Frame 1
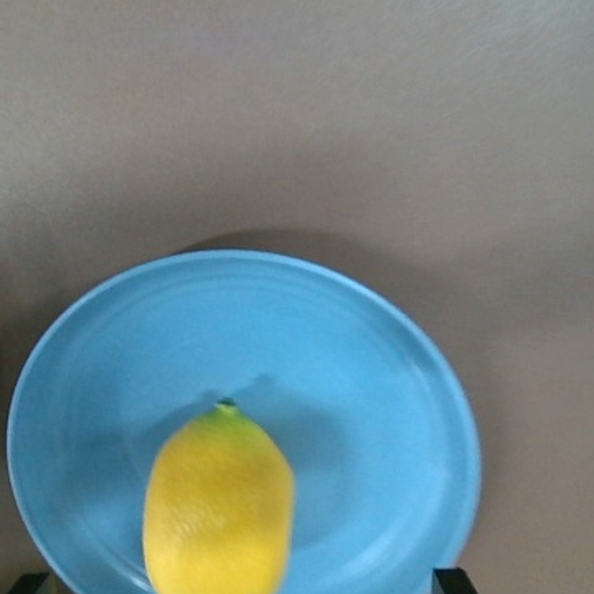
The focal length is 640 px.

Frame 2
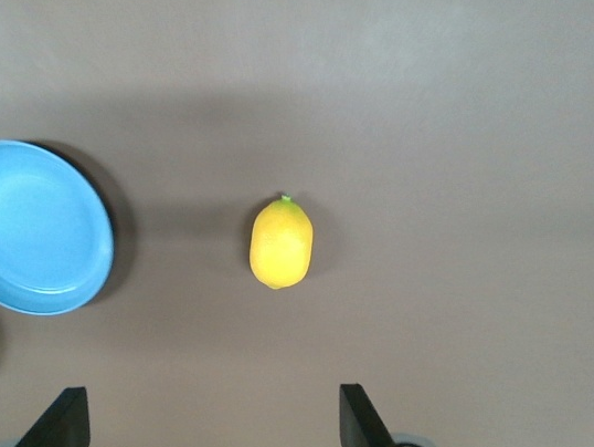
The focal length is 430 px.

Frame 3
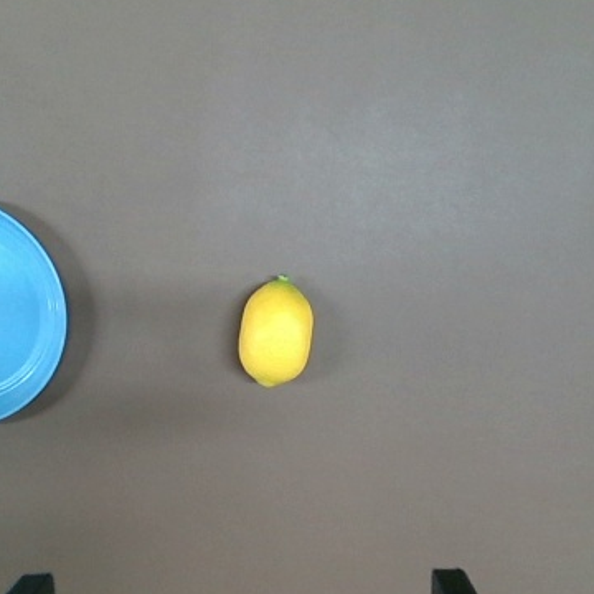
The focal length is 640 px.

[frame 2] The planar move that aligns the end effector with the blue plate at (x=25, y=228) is 232mm to the left and 30mm up.
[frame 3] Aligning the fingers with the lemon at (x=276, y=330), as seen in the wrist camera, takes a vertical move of 33mm up.
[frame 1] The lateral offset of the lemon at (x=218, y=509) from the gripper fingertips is 13mm to the left.
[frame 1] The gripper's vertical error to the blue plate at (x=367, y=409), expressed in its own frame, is 21mm up.
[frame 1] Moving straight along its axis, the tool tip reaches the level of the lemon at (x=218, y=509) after 64mm.
